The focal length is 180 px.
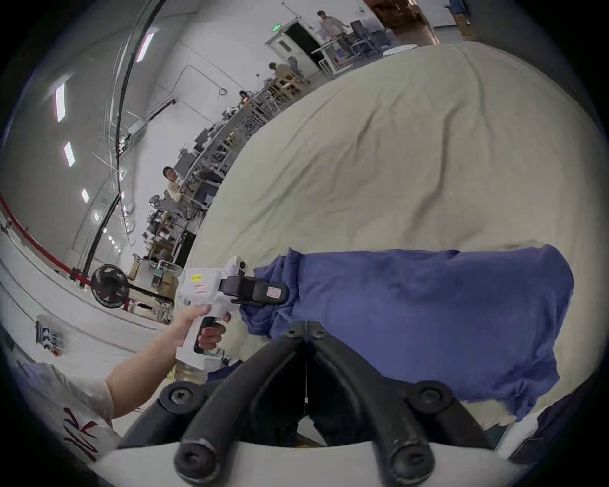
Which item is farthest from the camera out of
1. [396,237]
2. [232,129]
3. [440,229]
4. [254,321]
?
[232,129]

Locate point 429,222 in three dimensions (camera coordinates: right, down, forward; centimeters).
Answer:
(17.4, -2.9, 21.1)

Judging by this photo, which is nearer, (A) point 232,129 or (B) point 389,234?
(B) point 389,234

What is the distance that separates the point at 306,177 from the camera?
45.4 centimetres

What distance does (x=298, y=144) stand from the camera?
0.595 m

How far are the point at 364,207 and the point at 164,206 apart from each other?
3.002 metres

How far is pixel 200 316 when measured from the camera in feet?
0.949

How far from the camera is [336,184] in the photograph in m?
0.371

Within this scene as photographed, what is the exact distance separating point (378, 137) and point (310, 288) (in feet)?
1.187

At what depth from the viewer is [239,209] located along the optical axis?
67.2 cm

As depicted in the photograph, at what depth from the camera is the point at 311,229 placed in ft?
1.171

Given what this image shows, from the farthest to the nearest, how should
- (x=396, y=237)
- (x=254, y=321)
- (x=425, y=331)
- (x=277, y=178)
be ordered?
(x=277, y=178), (x=254, y=321), (x=396, y=237), (x=425, y=331)

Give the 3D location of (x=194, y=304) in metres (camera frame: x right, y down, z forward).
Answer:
(-0.215, 0.119, 0.297)

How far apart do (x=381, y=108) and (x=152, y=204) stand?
314.7cm

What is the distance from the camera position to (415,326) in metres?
0.167

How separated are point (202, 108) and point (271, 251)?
922.7 cm

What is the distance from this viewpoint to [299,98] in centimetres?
331.7

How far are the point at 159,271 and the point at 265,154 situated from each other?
9.892 ft

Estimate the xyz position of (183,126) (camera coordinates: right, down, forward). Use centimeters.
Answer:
(-609.3, -591.0, 646.7)

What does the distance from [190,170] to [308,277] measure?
182.6 centimetres

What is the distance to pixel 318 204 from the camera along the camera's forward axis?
1.236 ft

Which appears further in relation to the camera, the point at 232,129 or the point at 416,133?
the point at 232,129

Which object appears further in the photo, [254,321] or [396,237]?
[254,321]
